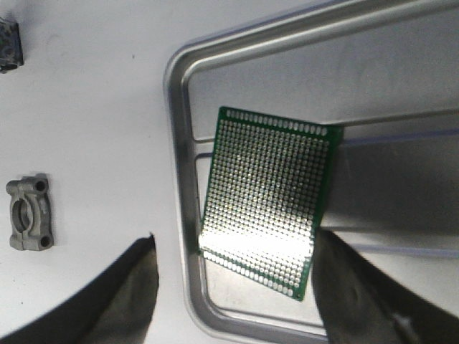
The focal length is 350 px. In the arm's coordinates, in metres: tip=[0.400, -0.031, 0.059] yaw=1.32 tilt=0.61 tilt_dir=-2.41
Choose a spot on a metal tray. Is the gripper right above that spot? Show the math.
Metal tray: at (368, 67)
Where the gripper would land: (292, 229)
Gap right in the image ≈ 0.033 m
Gap up in the image ≈ 0.067 m
Image right, in the arm's axes = (cos(yaw), sin(yaw)) = (cos(1.32), sin(1.32)) = (0.248, 0.969)
Image up, in the arm's axes = (-sin(yaw), cos(yaw)) = (-0.969, 0.248)
Move = gap right · image right + gap up · image up = 0.033 · (0.248, 0.969) + 0.067 · (-0.969, 0.248) = (-0.057, 0.049) m
Target = tip + move = (0.400, -0.031) + (-0.057, 0.049) = (0.343, 0.018) m
Distance to move = √((-0.057)² + 0.049²) = 0.075 m
Lined up (within 0.02 m)? 0.075 ≥ 0.02, so no
